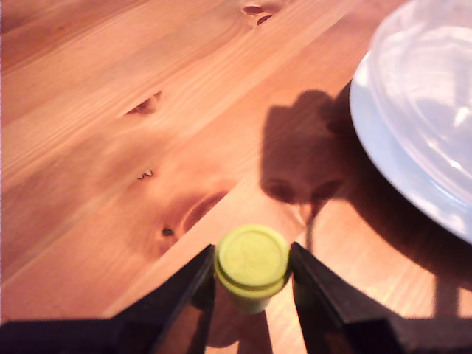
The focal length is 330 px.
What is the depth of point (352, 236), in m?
0.18
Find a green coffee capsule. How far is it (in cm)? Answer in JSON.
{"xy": [251, 266], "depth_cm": 12.1}
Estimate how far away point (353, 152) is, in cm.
21.7
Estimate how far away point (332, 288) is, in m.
0.09
